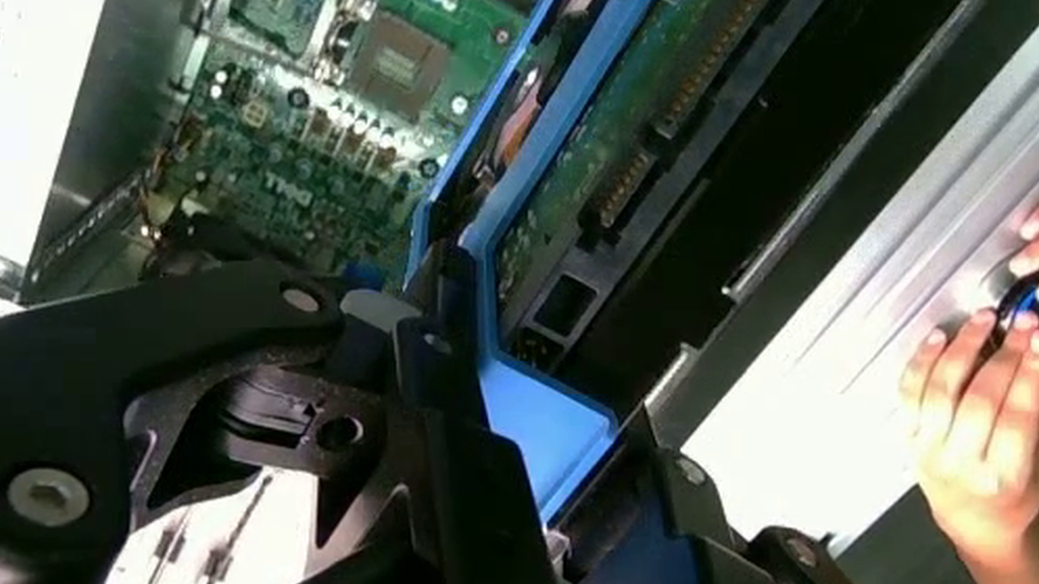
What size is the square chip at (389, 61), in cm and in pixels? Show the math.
Physical size ≈ 4.2 cm
Endpoints: (361, 48), (440, 87)
Size in the image = √((440 - 361)² + (87 - 48)²) = 88 px
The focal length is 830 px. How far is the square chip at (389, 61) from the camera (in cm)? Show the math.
Distance from the camera = focal length × physical size / size in the image = 830 × 4.2 / 88 = 39.6 cm
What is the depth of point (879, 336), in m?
0.50
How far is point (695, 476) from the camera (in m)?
0.13
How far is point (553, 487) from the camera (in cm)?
13.8
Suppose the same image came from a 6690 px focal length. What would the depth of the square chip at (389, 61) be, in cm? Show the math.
Distance from the camera = focal length × physical size / size in the image = 6690 × 4.2 / 88 = 319.3 cm
